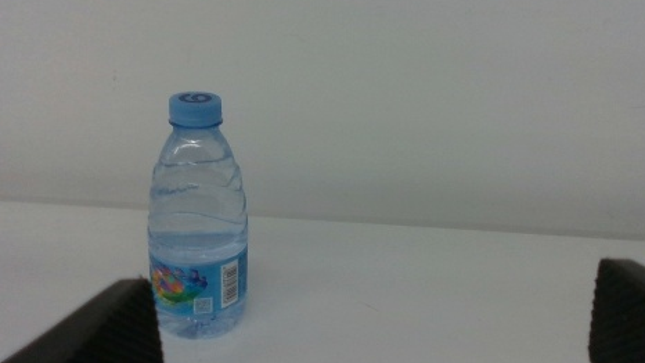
**How far does the hand need to go straight ahead to be even with the bottle at <198, 201>, in centimetres? A rough figure will do.**
28 cm

**Relative to my fingertips, how far to the side is the bottle at <198, 201>, in centimetres? A rough figure will do.**
11 cm left

